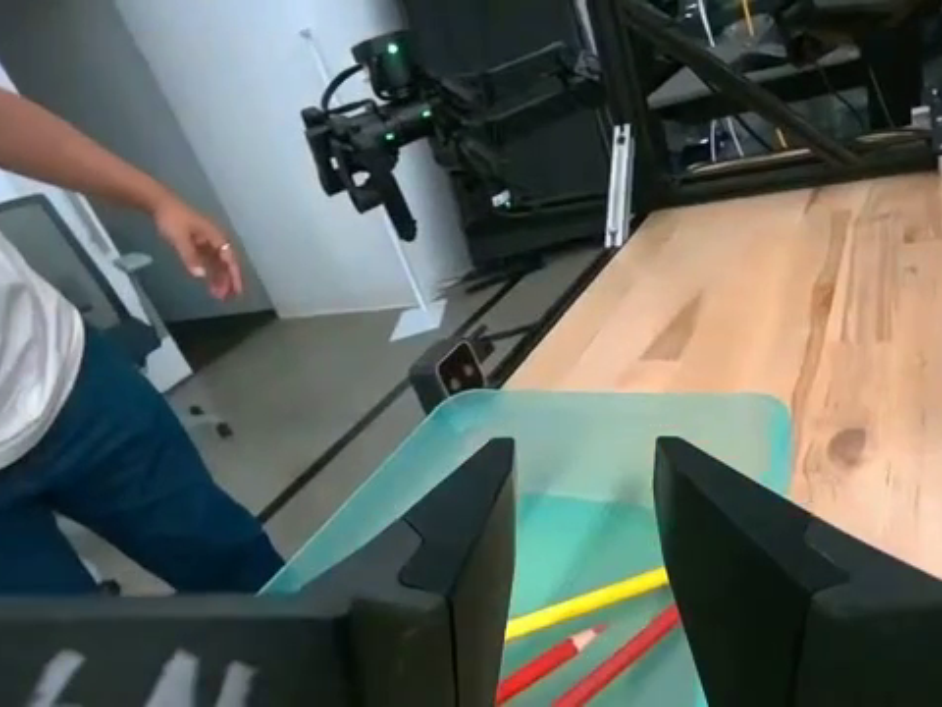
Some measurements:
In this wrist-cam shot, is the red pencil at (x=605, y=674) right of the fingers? Yes.
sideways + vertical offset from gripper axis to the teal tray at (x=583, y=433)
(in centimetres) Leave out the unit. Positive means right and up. 1.6, -10.2
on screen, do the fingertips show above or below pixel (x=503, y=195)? Below.
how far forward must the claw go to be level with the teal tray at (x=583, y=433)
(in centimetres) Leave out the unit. 20.4
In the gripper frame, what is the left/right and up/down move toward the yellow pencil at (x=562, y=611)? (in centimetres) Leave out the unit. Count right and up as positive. 0.2, -15.2
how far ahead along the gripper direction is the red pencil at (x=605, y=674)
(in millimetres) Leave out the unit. 96
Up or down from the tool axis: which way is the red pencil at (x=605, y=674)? down
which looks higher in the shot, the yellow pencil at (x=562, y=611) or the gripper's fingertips The gripper's fingertips.
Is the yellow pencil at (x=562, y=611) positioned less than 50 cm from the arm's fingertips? Yes.
